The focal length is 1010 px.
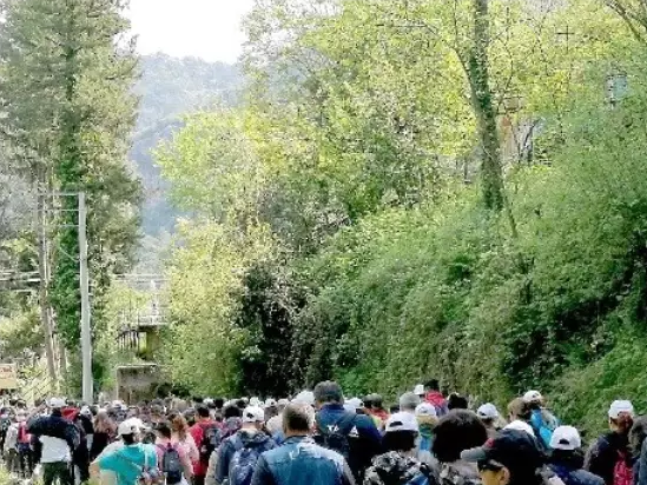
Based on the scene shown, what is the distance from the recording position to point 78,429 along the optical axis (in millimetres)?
16253

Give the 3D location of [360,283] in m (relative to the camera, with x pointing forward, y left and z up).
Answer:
(23.69, -0.85, -0.96)

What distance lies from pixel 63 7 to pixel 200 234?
1508 cm

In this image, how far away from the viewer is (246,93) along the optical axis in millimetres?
46586

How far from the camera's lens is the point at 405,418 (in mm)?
7067

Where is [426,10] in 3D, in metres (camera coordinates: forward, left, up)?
(20.58, -2.02, 4.56)

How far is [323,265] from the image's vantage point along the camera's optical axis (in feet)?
87.2

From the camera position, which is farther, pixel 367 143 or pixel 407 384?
pixel 367 143

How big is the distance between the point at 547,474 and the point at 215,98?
51479 millimetres

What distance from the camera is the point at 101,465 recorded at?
10.9 metres

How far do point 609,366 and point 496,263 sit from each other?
4.22 metres

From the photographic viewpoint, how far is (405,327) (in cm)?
2065

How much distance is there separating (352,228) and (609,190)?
41.8 ft

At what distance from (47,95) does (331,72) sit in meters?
12.8

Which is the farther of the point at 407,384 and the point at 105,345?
the point at 105,345

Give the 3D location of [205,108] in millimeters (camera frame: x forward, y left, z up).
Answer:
(53434, 6132, 6873)

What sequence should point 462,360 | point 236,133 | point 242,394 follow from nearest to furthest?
point 462,360, point 242,394, point 236,133

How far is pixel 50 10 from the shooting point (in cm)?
4149

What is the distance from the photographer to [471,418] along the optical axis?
569cm

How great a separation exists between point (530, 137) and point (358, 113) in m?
7.03

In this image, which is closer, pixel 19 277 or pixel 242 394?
pixel 242 394

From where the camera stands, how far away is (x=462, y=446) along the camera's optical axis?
18.7 feet

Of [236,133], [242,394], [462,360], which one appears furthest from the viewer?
[236,133]
